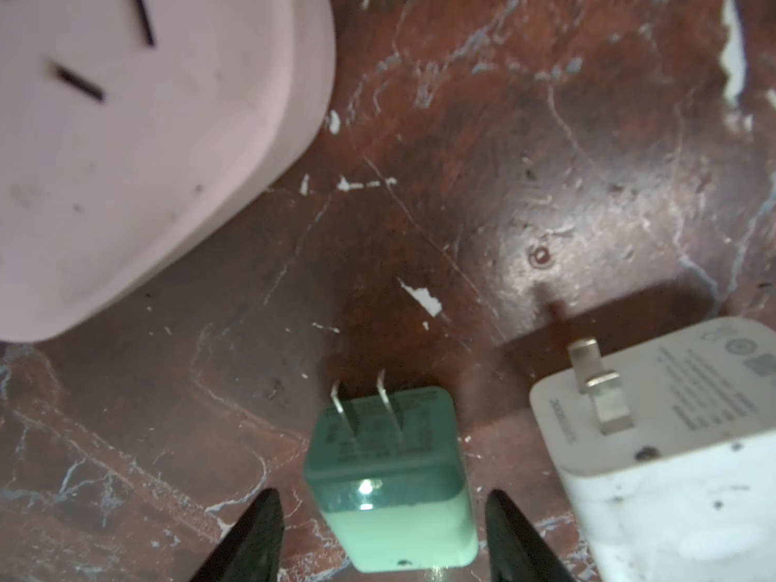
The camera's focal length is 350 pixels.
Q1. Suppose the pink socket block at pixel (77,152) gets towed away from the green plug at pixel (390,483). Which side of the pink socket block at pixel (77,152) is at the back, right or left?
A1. Right

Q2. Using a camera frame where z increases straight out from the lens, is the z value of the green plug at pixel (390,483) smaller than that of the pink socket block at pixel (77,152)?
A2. No

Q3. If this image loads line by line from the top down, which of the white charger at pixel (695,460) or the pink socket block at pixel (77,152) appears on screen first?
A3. The pink socket block

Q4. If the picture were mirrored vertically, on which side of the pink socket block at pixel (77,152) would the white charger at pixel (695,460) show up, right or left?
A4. Right

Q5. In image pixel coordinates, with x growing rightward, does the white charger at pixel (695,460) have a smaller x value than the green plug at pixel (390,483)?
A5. No

